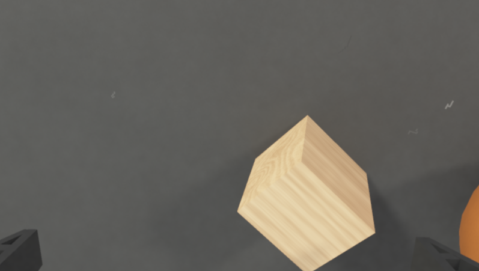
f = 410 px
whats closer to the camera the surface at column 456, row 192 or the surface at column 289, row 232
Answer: surface at column 289, row 232
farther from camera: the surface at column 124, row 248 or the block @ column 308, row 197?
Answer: surface at column 124, row 248
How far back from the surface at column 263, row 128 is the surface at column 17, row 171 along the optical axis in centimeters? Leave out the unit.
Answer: 4
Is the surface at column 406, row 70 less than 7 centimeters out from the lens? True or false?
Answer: false
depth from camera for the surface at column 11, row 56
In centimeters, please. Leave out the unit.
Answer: 18
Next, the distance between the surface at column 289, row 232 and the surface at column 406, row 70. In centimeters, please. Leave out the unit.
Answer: 7
